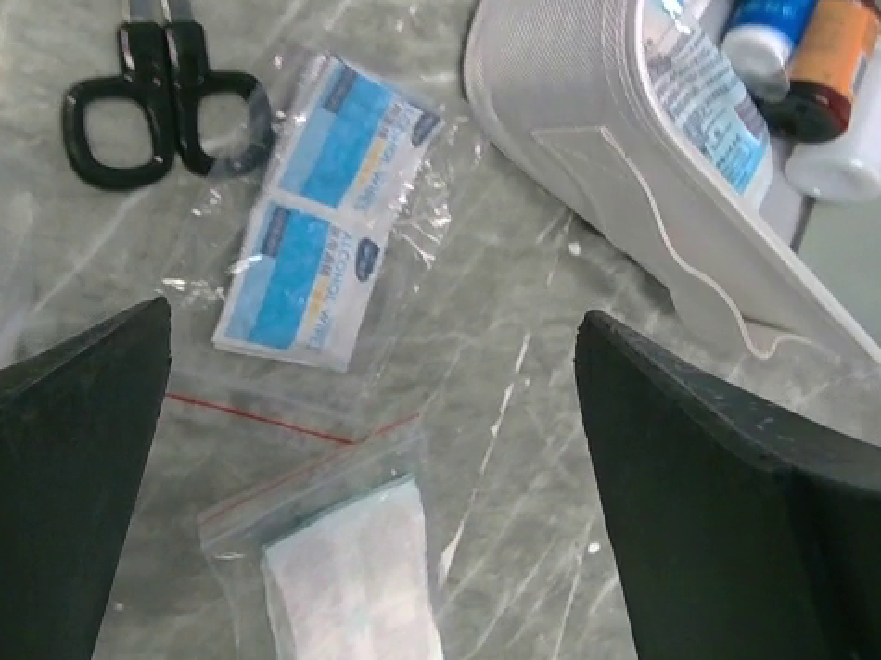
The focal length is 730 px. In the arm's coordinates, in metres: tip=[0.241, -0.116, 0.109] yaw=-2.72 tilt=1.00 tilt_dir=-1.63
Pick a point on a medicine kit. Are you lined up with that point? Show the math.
Medicine kit: pixel (854, 280)
Going straight down, the gripper lands at: (205, 280)
Error right in the image ≈ 0.317 m
Error up in the image ≈ -0.009 m
Image right, in the arm's axes = (cos(yaw), sin(yaw)) = (cos(-2.72), sin(-2.72)) = (-0.912, -0.409)
Image up, in the arm's axes = (-sin(yaw), cos(yaw)) = (0.409, -0.912)
Move = error right * image right + error up * image up = 0.317 * (-0.912, -0.409) + (-0.009) * (0.409, -0.912) = (-0.293, -0.121) m
Goal = tip + move = (0.241, -0.116) + (-0.293, -0.121) = (-0.052, -0.237) m
Distance to move = sqrt((-0.293)^2 + (-0.121)^2) = 0.317 m
Lined up (within 0.02 m)? 0.317 >= 0.02, so no
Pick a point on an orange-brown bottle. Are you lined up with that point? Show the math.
Orange-brown bottle: pixel (841, 36)
Going straight down, the gripper lands at: (205, 280)
Error right in the image ≈ 0.289 m
Error up in the image ≈ 0.109 m
Image right, in the arm's axes = (cos(yaw), sin(yaw)) = (cos(-2.72), sin(-2.72)) = (-0.912, -0.409)
Image up, in the arm's axes = (-sin(yaw), cos(yaw)) = (0.409, -0.912)
Move = error right * image right + error up * image up = 0.289 * (-0.912, -0.409) + 0.109 * (0.409, -0.912) = (-0.219, -0.218) m
Goal = tip + move = (0.241, -0.116) + (-0.219, -0.218) = (0.022, -0.334) m
Distance to move = sqrt((-0.219)^2 + (-0.218)^2) = 0.309 m
Lined up (within 0.02 m)? 0.309 >= 0.02, so no
